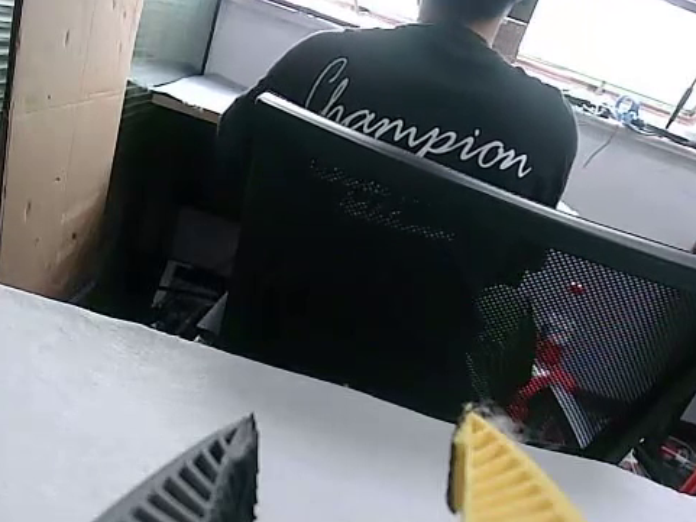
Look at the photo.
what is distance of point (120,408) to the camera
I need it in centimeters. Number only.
40.1
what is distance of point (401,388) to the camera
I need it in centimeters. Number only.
61.3
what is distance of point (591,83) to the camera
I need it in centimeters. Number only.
250.1
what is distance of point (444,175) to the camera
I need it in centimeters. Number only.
47.0
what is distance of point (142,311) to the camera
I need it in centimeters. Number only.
198.4
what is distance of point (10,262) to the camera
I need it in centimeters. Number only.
104.8
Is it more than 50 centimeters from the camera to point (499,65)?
yes
